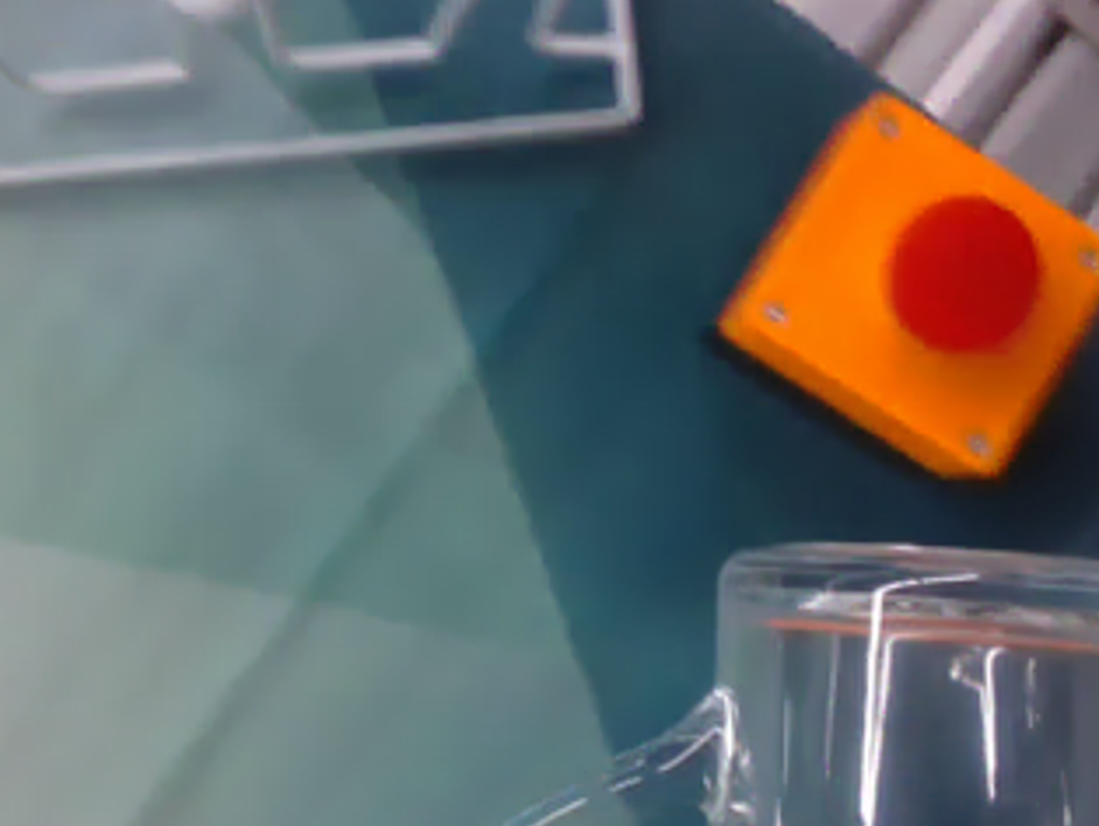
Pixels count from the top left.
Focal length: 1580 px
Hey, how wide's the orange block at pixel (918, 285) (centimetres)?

The orange block at pixel (918, 285): about 8.6 centimetres.

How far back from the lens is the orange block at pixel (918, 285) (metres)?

It's roughly 0.441 metres from the lens.

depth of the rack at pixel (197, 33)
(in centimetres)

Roughly 49.5 centimetres from the viewpoint.

